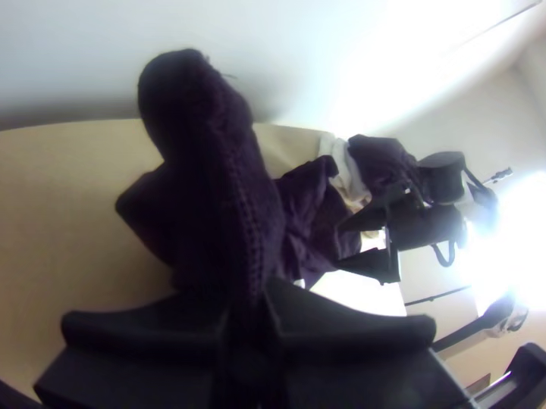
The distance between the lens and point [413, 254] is 157.0 centimeters.
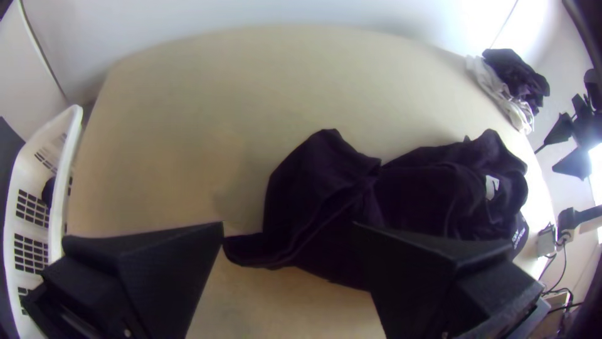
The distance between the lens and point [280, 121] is 28.0 centimeters.
